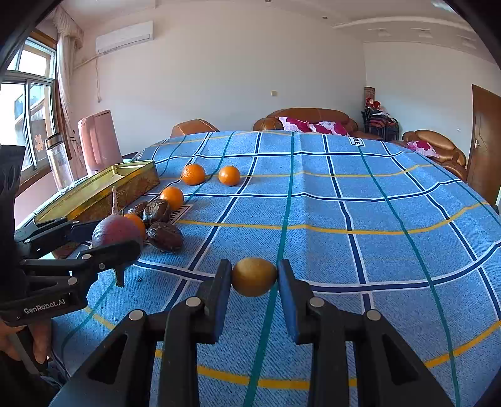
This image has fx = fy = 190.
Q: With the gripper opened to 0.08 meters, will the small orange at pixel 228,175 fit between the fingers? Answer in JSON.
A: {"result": true}
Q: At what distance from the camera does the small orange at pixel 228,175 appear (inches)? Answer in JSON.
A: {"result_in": 12}
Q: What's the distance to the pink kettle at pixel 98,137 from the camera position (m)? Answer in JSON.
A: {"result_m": 0.39}
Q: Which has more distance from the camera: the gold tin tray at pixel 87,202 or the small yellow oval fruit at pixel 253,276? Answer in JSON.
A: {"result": "gold tin tray"}
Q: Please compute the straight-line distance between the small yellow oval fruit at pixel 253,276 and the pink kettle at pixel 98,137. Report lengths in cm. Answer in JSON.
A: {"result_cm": 60}
